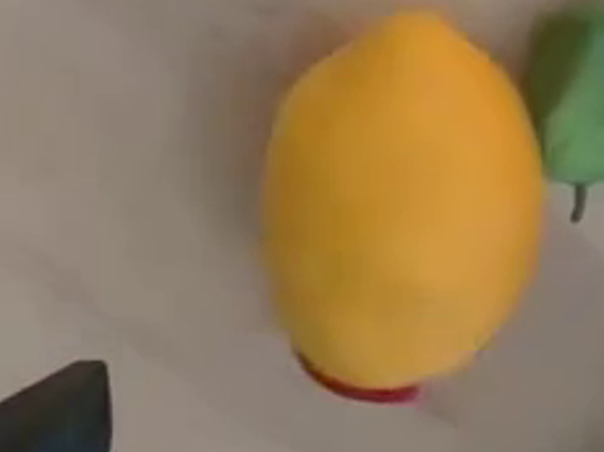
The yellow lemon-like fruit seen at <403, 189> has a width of 5.4 cm.
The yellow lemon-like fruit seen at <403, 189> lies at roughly 15.0 cm from the camera.
